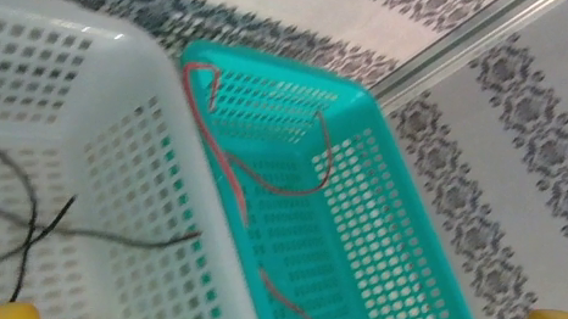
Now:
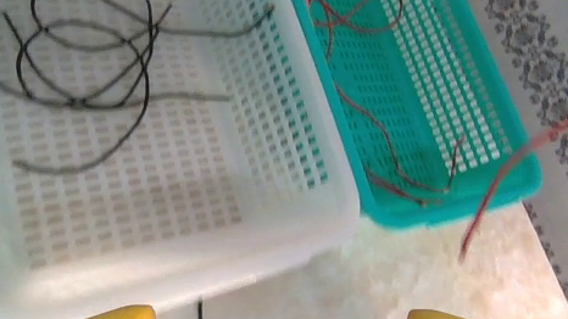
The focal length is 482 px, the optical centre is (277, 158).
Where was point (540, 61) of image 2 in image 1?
[473, 227]
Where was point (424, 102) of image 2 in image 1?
[363, 287]
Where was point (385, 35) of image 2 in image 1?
[318, 203]
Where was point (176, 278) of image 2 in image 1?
out of view
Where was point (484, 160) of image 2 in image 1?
out of view
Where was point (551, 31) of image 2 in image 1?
[484, 198]
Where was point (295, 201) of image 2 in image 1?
out of view
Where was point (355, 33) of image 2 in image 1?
[285, 202]
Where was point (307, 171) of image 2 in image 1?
out of view
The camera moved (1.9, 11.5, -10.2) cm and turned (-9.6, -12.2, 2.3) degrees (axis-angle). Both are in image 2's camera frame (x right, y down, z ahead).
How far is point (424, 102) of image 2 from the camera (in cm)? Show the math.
In image 1: (363, 287)
Lens distortion: small
With the camera's turn undone = (363, 287) rotated by (9.6, 12.2, -2.3) degrees = (474, 203)
Parallax in y = 203 - 102 = 101 px
Pixels from centre = 203 - 158 = 45 px
Depth = (focal length · move down - pixels from centre · move ahead) / parallax = (482 · 11.5 - 45 · (-10.2)) / 101 = (5543 - (-459)) / 101 = 6002 / 101 = 59.4 cm
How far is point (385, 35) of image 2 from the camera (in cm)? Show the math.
In image 1: (318, 203)
Lens distortion: small
With the camera's turn undone = (318, 203) rotated by (9.6, 12.2, -2.3) degrees = (425, 118)
Parallax in y = 118 - 35 = 83 px
Pixels from centre = 118 - 158 = -40 px
Depth = (focal length · move down - pixels from centre · move ahead) / parallax = (482 · 11.5 - (-40) · (-10.2)) / 83 = (5543 - 408) / 83 = 5135 / 83 = 61.9 cm
